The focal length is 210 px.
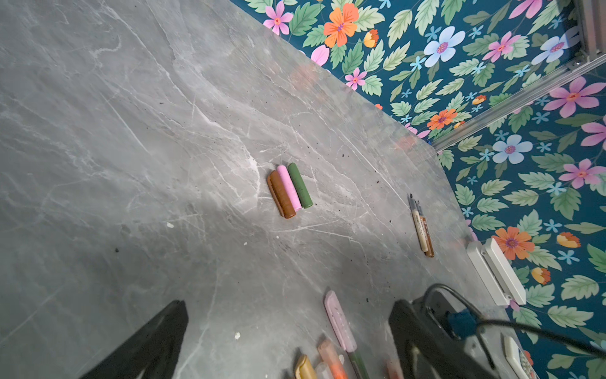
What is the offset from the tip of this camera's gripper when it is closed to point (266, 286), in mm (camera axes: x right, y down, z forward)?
(-24, 37, 116)

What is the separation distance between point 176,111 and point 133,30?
105 mm

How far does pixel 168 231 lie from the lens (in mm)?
180

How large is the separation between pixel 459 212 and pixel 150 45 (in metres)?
0.83

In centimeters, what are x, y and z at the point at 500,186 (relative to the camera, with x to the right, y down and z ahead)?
(65.5, -1.6, 66.0)

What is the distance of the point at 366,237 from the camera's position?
1.093ft

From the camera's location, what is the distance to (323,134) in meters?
0.38

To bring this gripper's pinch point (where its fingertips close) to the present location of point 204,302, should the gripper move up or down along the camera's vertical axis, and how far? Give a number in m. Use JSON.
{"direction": "down", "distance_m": 0.034}

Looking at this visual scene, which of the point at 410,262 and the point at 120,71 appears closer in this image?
the point at 120,71

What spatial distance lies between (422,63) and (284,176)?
0.54m

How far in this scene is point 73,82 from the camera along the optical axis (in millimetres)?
184

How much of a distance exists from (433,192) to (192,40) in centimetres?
64.4

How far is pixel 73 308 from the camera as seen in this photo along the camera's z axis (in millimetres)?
133

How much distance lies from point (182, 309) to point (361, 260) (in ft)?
0.87

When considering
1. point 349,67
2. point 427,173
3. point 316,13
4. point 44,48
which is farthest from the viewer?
point 427,173

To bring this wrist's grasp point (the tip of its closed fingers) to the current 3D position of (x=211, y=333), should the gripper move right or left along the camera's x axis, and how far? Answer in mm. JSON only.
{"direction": "left", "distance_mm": 62}

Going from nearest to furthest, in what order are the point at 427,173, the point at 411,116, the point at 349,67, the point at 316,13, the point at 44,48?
the point at 44,48
the point at 316,13
the point at 349,67
the point at 427,173
the point at 411,116

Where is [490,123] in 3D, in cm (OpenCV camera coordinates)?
(66.7, -21.3, 70.6)

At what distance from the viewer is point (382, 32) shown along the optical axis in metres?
0.48

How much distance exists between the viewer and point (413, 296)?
34.4 cm

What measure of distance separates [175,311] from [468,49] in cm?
76.4

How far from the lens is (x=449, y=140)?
0.78m

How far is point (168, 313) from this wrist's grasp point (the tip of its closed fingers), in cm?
4.8

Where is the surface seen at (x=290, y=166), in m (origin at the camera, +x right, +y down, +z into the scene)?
(-0.001, -0.031, 0.278)

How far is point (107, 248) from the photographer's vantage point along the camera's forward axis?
0.503 ft

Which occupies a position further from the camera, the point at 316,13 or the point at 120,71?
the point at 316,13

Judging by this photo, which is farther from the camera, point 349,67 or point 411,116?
point 411,116
